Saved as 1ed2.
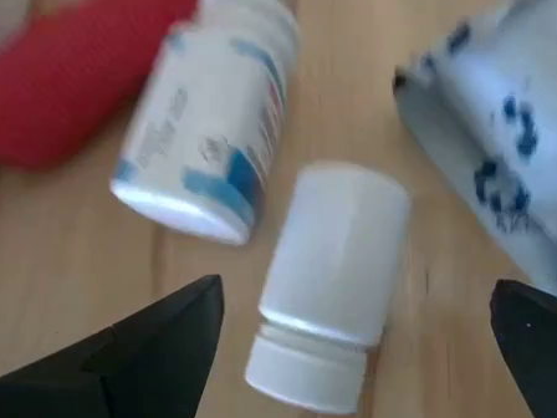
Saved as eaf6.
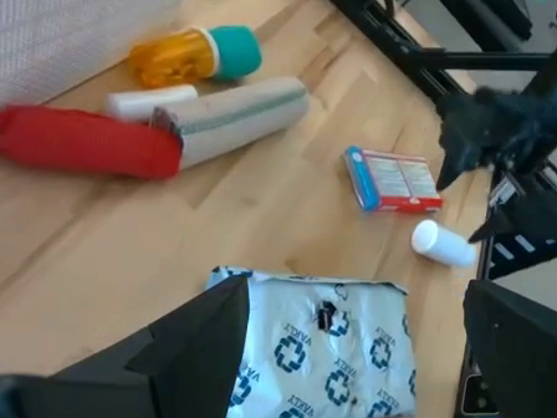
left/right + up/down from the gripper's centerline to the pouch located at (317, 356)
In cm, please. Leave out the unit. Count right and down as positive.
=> -1.3, +14.8
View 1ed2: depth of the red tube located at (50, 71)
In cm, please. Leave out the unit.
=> 15.4
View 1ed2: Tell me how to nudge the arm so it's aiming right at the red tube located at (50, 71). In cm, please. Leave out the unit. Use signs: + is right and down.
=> -11.5, -5.8
